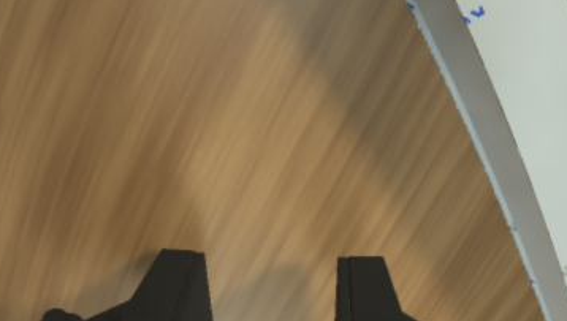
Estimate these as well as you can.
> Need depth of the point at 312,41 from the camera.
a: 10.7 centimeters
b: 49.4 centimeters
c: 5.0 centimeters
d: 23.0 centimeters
a
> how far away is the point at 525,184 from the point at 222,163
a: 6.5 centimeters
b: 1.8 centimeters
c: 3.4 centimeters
a
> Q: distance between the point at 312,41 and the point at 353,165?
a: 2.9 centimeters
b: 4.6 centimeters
a
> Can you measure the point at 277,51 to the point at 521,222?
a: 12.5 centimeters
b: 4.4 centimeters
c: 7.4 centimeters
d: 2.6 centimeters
c
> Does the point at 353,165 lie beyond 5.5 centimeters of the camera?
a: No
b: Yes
b
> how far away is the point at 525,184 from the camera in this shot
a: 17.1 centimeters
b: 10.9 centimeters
b
